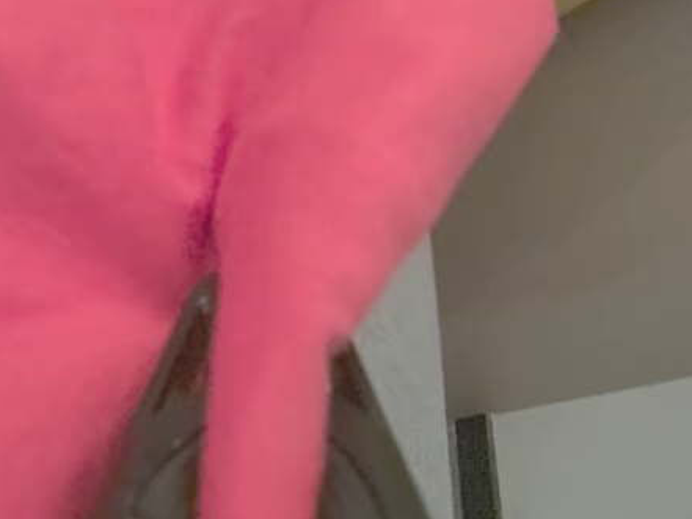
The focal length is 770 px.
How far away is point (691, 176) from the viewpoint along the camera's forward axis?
457mm

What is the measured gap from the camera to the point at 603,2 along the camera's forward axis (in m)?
0.51

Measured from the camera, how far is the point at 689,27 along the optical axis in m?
0.47

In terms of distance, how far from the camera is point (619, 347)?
586 mm

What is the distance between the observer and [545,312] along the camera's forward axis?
0.54 m

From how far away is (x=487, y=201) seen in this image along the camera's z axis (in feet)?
1.82

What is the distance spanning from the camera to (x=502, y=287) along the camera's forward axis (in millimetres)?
540

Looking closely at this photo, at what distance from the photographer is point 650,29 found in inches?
18.95

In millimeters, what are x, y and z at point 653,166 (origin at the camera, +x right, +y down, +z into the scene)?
(176, -54, 471)

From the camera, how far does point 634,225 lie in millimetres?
475
